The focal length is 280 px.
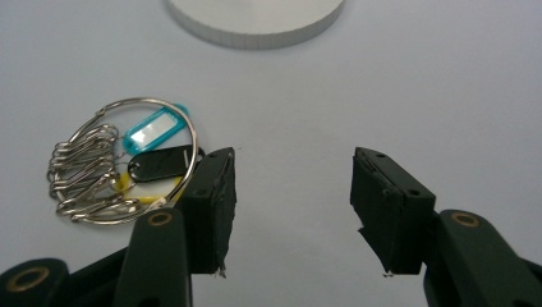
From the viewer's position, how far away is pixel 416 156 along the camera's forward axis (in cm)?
19.1

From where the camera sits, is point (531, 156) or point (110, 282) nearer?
point (110, 282)

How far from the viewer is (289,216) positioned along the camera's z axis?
0.17 m

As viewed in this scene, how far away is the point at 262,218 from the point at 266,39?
138 millimetres

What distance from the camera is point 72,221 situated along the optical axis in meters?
0.16

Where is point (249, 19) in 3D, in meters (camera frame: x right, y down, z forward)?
(-0.017, -0.107, 0.222)

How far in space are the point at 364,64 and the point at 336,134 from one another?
0.235 ft

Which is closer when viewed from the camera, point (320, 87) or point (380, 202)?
point (380, 202)

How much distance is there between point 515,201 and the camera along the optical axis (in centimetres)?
18.1

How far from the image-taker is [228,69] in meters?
0.22

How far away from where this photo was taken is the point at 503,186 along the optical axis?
7.27 inches

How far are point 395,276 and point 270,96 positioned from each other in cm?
14.3

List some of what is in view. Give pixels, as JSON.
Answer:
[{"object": "large metal key ring", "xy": [120, 164]}]

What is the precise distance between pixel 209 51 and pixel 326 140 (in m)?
0.12

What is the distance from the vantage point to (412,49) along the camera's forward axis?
0.23m

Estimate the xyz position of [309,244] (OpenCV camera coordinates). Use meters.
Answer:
(0.023, 0.054, 0.164)

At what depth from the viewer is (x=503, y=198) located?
181 millimetres

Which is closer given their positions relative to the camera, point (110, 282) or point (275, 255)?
point (110, 282)
